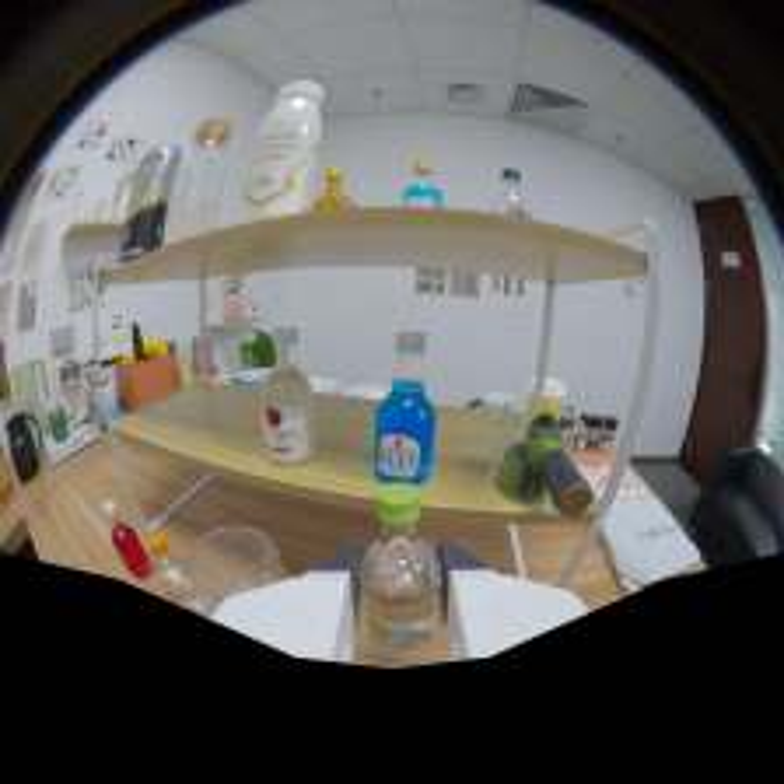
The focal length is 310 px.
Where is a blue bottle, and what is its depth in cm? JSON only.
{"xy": [407, 418], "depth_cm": 18.3}
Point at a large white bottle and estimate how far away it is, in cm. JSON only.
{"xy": [288, 145], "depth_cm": 14.4}
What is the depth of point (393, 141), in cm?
158.3
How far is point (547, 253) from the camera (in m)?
0.154
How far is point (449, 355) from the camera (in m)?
1.959
